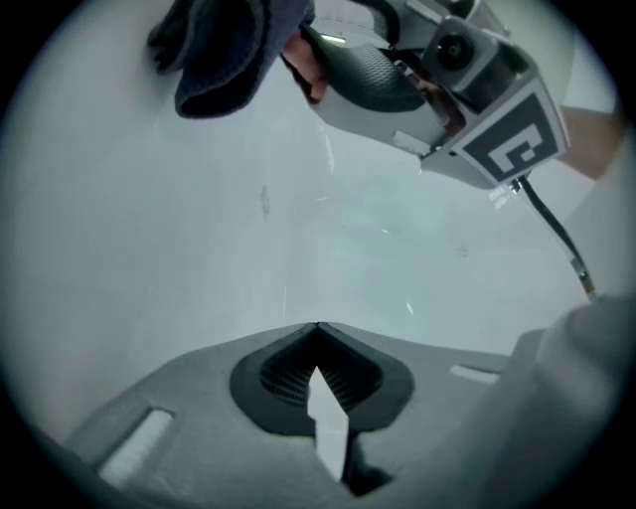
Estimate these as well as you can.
So how far away from us is the spot at pixel (451, 180) in this picture? Use a full sentence.
The spot at pixel (451, 180) lies at roughly 0.401 m from the camera.
What's nearer the camera in this picture, the spot at pixel (381, 213) or the spot at pixel (334, 389)? Use a full sentence.
From the camera's viewpoint, the closer of the spot at pixel (381, 213) and the spot at pixel (334, 389) is the spot at pixel (334, 389).
Estimate depth: the spot at pixel (358, 181). Use a full sentence.
The camera is separated from the spot at pixel (358, 181) by 0.644 m.
Tell me how far into the scene the spot at pixel (368, 176) sits, measured from the camera. Use a full sentence.
As far as I can tell, the spot at pixel (368, 176) is 0.635 m from the camera.
Calculate the distance from the spot at pixel (368, 176) to the spot at pixel (334, 389). Use a full sentence.
The actual distance between the spot at pixel (368, 176) and the spot at pixel (334, 389) is close to 0.742 m.
how far the spot at pixel (358, 181) from the spot at pixel (381, 213)
Use a full sentence.
Between the spot at pixel (358, 181) and the spot at pixel (381, 213), the distance is 0.183 m.
